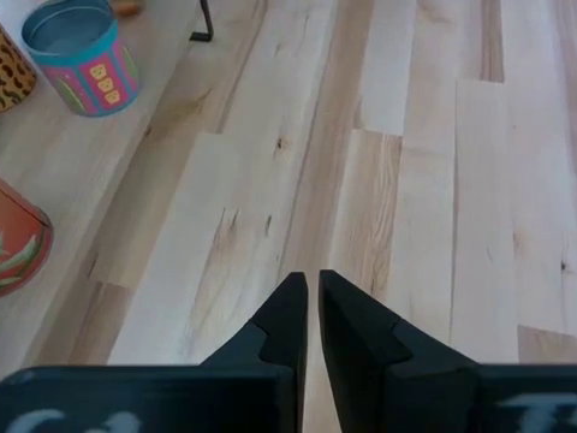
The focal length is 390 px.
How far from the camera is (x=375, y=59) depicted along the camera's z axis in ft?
1.252

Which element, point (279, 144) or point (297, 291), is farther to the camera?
point (279, 144)

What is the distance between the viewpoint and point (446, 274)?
0.280 m

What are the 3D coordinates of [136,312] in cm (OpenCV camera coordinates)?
(-10.7, 6.7, 26.9)

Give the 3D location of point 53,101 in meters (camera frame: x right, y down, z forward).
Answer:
(-0.187, -0.091, 0.302)

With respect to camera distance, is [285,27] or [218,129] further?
[285,27]

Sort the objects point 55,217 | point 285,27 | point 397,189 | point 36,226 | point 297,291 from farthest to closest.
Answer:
point 285,27 > point 397,189 > point 55,217 > point 36,226 > point 297,291

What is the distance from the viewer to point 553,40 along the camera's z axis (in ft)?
1.282

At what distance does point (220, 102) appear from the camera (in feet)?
1.178

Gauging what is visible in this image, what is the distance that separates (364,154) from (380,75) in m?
0.095

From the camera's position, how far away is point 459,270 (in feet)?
0.924

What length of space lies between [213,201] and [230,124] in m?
0.079

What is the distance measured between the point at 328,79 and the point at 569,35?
0.247 metres

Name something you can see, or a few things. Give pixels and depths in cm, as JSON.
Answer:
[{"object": "bare table", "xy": [428, 181], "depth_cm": 31.7}]

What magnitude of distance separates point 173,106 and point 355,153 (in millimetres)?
172

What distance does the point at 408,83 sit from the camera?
366mm

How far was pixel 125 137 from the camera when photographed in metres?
0.285

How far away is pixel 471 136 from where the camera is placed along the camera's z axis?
13.26 inches
